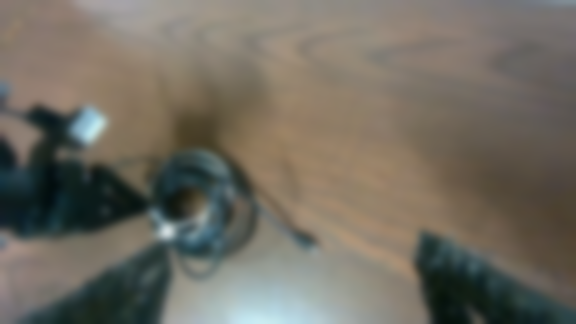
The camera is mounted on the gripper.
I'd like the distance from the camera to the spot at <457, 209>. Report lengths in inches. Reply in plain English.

The spot at <457, 209> sits about 11.3 inches away.

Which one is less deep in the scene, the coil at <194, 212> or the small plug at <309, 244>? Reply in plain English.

It's the small plug.

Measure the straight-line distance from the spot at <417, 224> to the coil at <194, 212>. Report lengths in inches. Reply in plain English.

Estimated: 10.4 inches.

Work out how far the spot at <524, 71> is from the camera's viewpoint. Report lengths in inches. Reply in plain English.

Around 12.3 inches.

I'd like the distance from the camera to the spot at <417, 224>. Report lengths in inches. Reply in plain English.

It's about 11.5 inches away.

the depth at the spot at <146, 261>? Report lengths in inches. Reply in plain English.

The depth is 3.2 inches.

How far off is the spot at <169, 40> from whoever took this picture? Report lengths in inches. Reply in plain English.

About 20.7 inches from the camera.

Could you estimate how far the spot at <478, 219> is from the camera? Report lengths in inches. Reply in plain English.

I'd say 10.9 inches.

